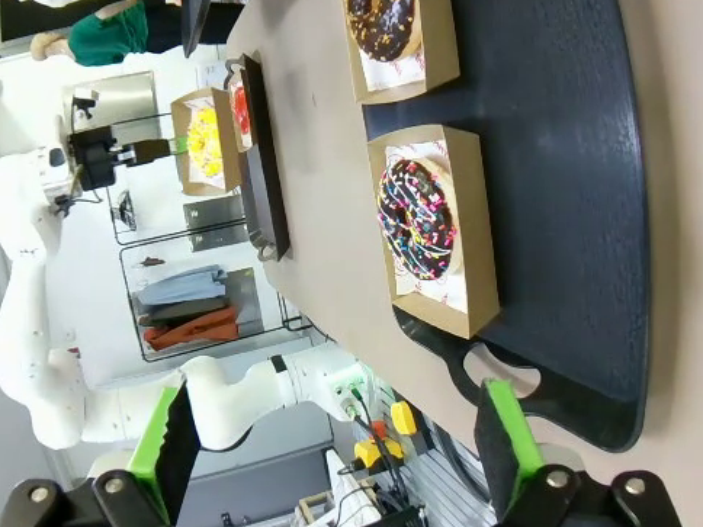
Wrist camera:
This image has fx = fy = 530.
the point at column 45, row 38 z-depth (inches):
98.7
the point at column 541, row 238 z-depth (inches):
12.1
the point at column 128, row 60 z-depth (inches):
155.1
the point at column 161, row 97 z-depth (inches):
160.1
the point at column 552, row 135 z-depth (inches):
10.8
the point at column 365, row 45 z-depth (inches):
15.1
